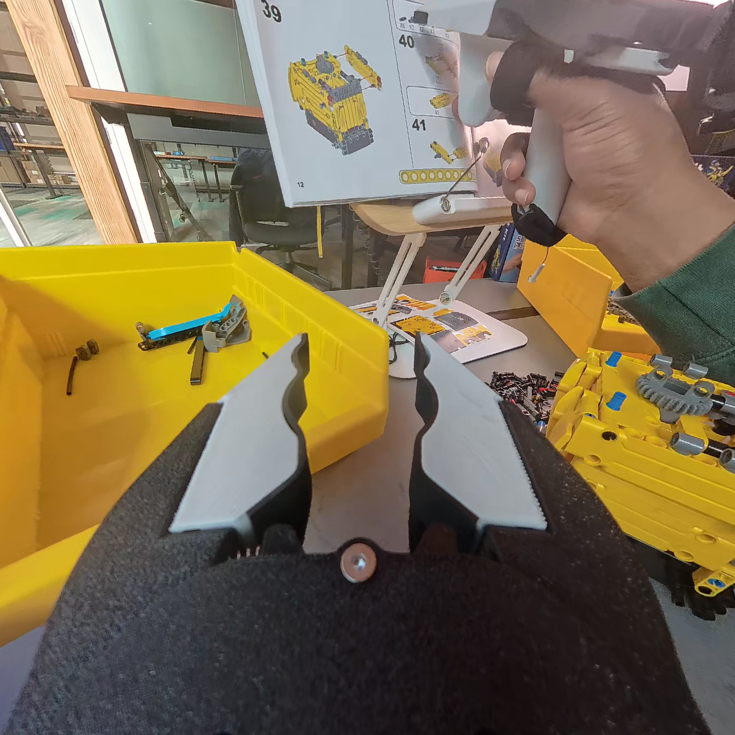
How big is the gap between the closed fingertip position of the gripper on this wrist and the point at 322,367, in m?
0.11

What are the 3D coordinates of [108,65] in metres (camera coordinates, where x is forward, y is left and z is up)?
(2.398, 2.017, 2.350)

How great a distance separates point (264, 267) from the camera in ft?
1.02

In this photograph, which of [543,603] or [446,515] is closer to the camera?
[543,603]

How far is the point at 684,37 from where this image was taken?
0.461 ft

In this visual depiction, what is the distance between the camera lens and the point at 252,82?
277.7 centimetres

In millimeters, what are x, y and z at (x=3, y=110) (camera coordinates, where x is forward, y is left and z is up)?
(3766, 4444, 3144)

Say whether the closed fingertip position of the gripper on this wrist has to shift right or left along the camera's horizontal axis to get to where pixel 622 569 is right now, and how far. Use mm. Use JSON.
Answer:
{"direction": "right", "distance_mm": 45}

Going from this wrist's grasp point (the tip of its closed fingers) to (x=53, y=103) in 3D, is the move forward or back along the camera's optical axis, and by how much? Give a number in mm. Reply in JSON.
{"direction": "forward", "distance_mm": 1394}

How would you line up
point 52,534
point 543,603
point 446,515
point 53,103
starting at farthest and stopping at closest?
1. point 53,103
2. point 52,534
3. point 446,515
4. point 543,603

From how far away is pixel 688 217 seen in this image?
16.4 centimetres

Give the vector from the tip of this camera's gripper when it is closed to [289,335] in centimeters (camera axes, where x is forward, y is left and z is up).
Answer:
(13.8, 7.4, 1.5)

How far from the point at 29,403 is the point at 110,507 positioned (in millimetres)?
121

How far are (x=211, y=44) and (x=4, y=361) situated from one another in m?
3.74

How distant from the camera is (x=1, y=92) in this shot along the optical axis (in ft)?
12.24

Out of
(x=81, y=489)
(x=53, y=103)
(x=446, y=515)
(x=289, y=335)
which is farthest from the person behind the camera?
(x=53, y=103)

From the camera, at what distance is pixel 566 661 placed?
4.2 cm

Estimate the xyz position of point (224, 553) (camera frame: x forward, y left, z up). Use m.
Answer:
(0.057, 0.026, -0.035)

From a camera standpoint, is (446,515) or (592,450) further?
(592,450)

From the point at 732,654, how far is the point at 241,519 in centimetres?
25.0

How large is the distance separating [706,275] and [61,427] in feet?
1.40

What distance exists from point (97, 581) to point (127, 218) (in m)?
2.51

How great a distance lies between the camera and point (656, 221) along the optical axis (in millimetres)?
171

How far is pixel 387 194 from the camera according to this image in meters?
0.22

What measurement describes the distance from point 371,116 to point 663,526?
0.962 feet

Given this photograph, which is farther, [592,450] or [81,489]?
[81,489]

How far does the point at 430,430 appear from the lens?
8.4cm
